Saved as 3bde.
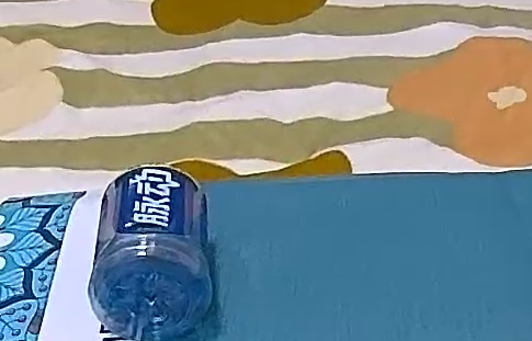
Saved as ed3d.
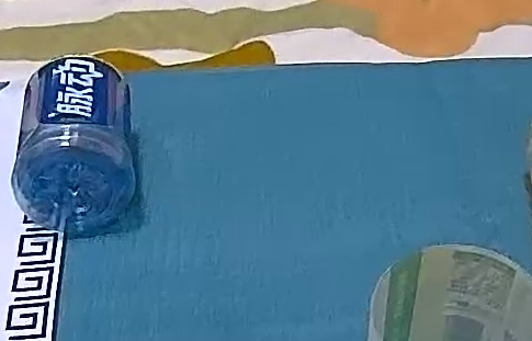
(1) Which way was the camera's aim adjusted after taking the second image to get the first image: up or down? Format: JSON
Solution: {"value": "up"}
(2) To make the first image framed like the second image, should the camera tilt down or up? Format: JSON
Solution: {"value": "down"}
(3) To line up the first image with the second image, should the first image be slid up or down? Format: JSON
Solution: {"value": "up"}
